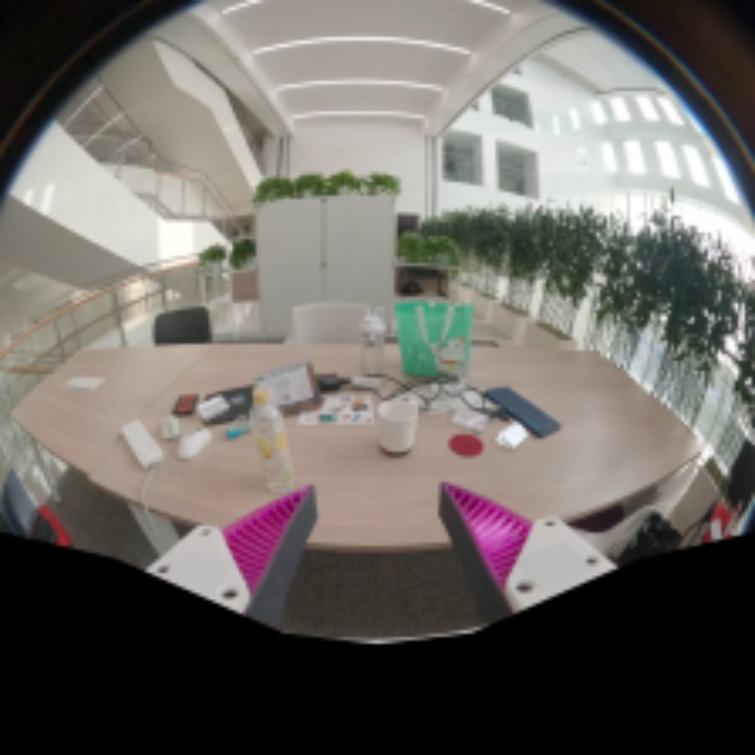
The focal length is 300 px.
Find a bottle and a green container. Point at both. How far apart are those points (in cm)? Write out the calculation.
Bottle: pixel (267, 429), depth: about 48.0 cm
Green container: pixel (443, 348), depth: about 98.7 cm
Gap across the image: about 45.2 cm
Depth gap = 98.7 - 48.0 = 50.7 cm
Distance = sqrt(gap across the image^2 + depth gap^2) = sqrt(45.2^2 + 50.7^2) = 67.9 cm
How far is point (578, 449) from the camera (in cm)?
65.7
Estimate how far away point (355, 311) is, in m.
1.378
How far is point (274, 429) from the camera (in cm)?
48.7
